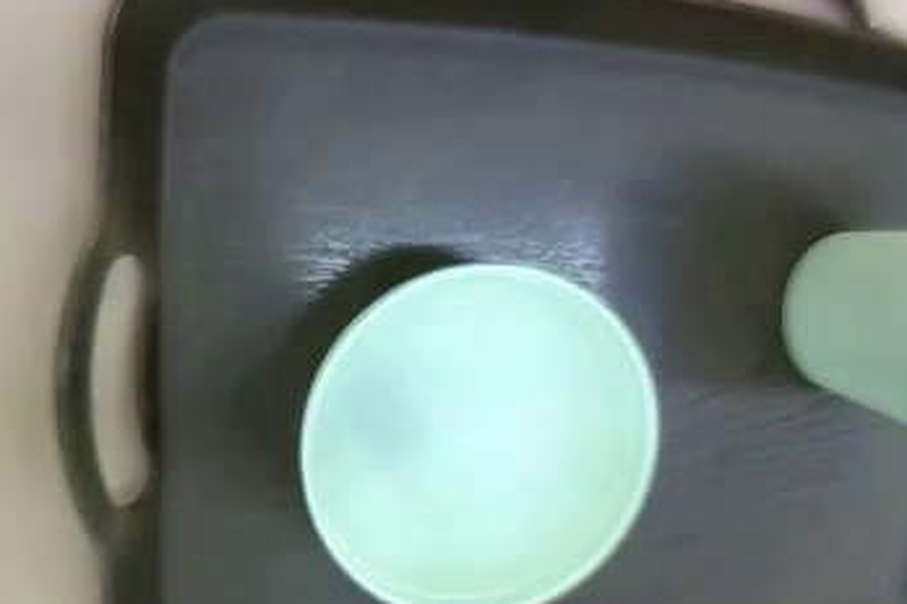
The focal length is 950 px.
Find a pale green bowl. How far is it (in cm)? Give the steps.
Location: (480, 438)
Edges: (301, 443), (658, 443)
Apparent span = 658 − 301 = 357 px
Actual span ≈ 12.4 cm
Depth = focal length × actual span ÷ apparent span = 950 × 12.4 ÷ 357 = 33.0 cm
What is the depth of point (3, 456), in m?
0.308
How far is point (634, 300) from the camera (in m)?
0.363
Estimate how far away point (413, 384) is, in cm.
31.9
